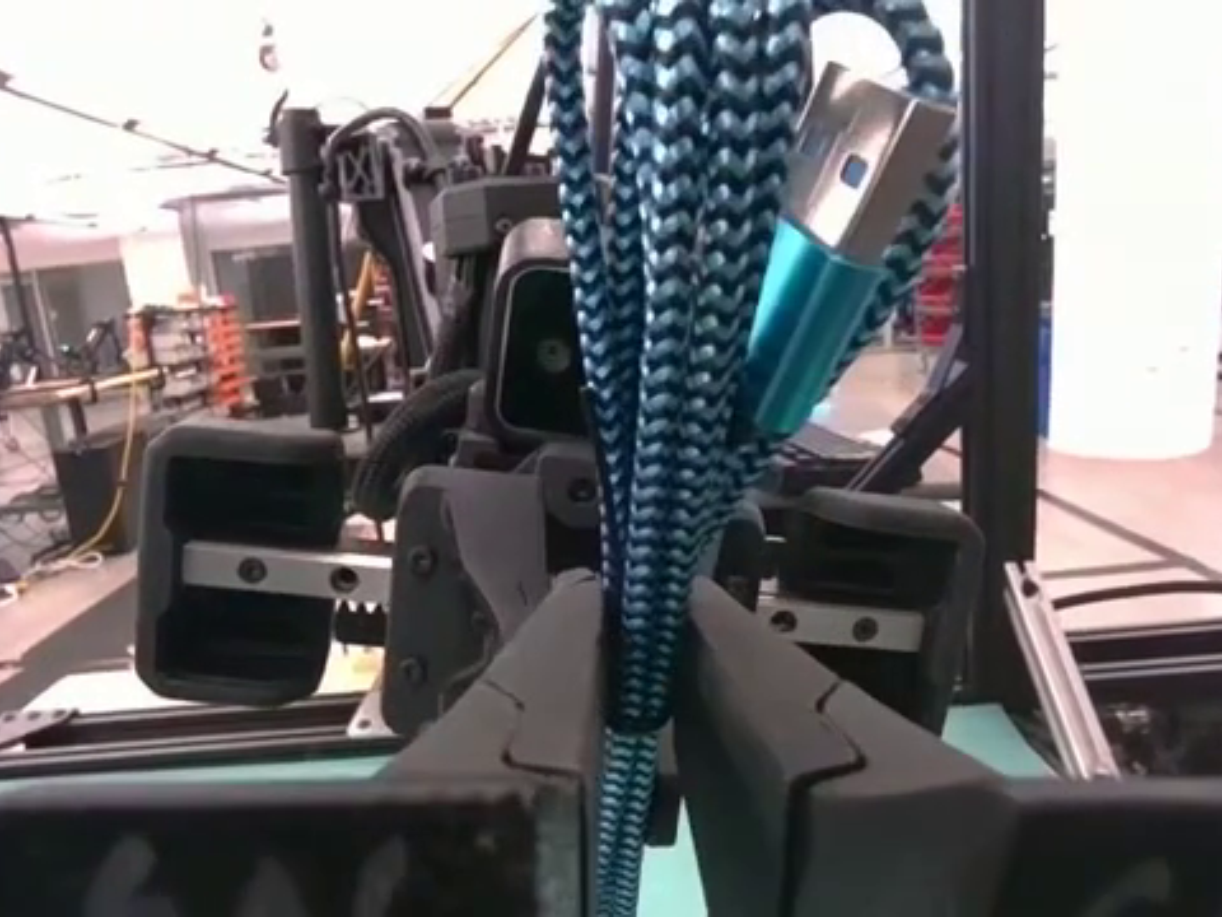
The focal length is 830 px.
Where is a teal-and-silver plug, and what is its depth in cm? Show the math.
Pixel: (874, 131)
Edge pixels: (756, 423), (890, 88)
Apparent size = √((890 − 756)² + (423 − 88)²) = 361 px
True size ≈ 3.4 cm
Depth = focal length × true size / apparent size = 830 × 3.4 / 361 = 7.8 cm
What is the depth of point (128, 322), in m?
4.58
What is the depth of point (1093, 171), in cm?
298.4
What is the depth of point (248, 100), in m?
4.32
